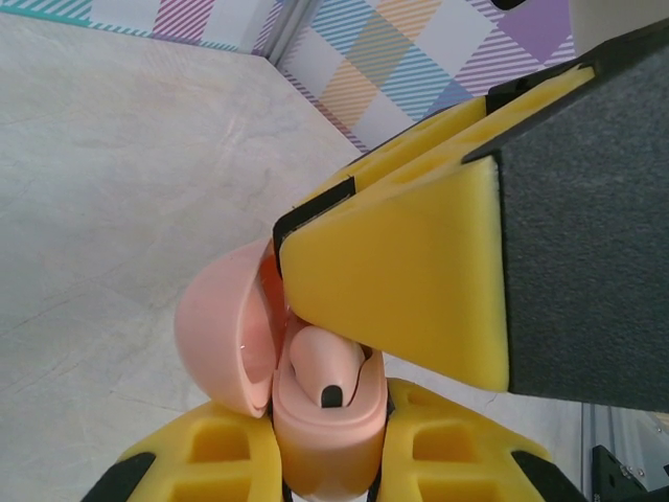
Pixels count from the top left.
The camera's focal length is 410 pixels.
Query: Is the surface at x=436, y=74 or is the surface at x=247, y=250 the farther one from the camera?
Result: It's the surface at x=436, y=74.
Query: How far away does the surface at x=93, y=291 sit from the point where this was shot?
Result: It's 256 mm away.
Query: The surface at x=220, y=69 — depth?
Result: Approximately 577 mm.
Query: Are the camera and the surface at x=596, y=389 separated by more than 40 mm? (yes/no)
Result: yes
